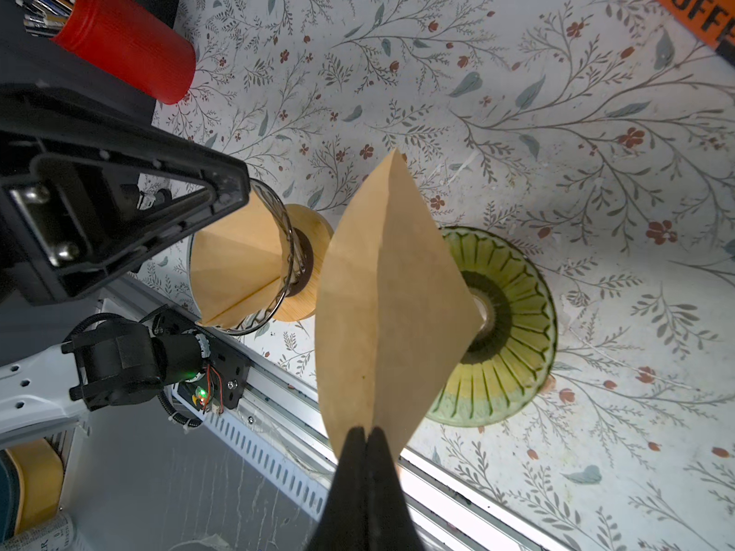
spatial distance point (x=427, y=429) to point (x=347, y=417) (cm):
24.7
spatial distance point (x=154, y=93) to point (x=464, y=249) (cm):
57.4
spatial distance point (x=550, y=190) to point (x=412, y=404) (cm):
25.4
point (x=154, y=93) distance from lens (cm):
50.3
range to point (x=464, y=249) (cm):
20.8
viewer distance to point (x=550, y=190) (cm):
27.4
